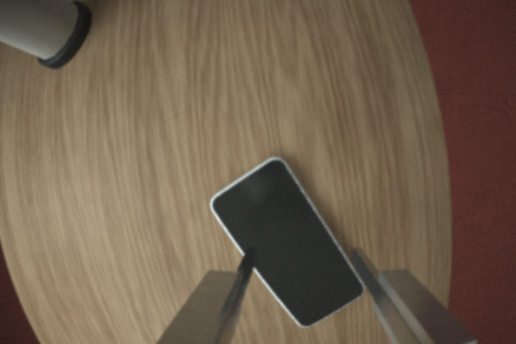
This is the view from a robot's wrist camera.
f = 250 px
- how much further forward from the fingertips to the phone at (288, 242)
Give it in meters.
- 0.037 meters
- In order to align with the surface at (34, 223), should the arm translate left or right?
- left
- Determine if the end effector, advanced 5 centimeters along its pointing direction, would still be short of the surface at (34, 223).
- no
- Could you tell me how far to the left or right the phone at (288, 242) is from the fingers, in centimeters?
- 1.2 centimeters to the left
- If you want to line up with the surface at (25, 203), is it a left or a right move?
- left
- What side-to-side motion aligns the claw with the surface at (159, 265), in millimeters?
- 138 millimeters to the left
